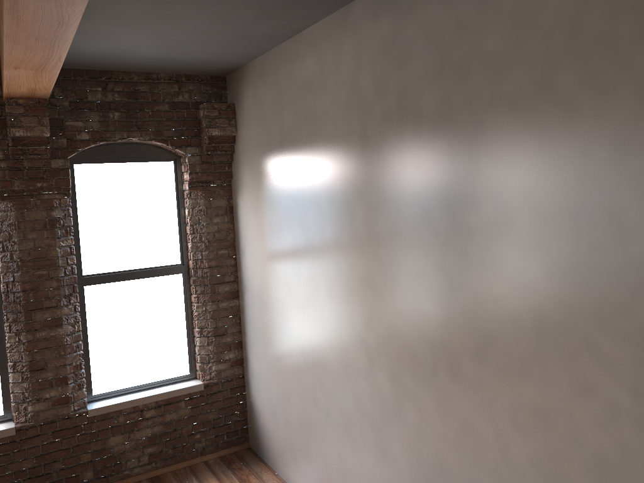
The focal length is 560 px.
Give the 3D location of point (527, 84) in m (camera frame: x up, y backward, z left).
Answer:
(0.51, -2.17, -0.80)

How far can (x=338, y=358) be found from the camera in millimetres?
3615

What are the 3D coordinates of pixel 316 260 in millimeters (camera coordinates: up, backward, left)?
(-304, -3765, 36)

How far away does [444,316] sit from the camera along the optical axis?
269cm

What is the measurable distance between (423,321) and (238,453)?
9.87 feet

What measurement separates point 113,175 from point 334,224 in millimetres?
2235

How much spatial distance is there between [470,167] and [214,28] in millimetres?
1957

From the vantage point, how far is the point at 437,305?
2731 mm

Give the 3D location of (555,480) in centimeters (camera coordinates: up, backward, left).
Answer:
(-104, -220, -92)

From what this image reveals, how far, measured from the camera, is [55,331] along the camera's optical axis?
4341mm

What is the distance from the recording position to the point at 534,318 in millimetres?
2229

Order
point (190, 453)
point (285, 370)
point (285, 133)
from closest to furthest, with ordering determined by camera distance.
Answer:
1. point (285, 133)
2. point (285, 370)
3. point (190, 453)

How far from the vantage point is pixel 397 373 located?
10.1 ft

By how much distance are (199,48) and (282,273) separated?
175 cm

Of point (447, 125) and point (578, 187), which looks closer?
point (578, 187)

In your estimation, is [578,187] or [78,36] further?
[78,36]

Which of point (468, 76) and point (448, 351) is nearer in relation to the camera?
point (468, 76)

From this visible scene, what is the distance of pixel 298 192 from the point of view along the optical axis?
3.92m

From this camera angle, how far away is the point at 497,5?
227cm

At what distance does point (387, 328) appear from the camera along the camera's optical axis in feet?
10.2

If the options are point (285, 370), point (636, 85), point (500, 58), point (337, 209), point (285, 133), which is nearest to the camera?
point (636, 85)

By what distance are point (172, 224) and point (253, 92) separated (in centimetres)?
142

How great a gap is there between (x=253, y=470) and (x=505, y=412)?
2992mm
